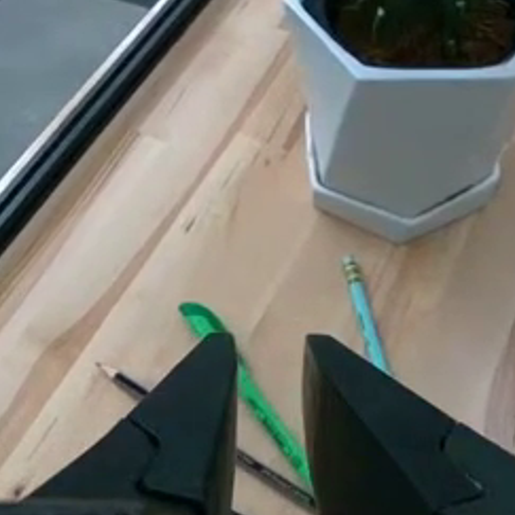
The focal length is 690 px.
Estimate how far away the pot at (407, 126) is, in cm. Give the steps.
Actual span ≈ 12.6 cm
Opposite edges: (294, 35), (514, 117)
Span in pixels = √((514 - 294)² + (117 - 35)²) = 235 px
Depth = focal length × actual span / span in pixels = 690 × 12.6 / 235 = 37.0 cm
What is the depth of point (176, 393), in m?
0.082
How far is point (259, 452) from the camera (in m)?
0.380
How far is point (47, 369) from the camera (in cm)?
42.4
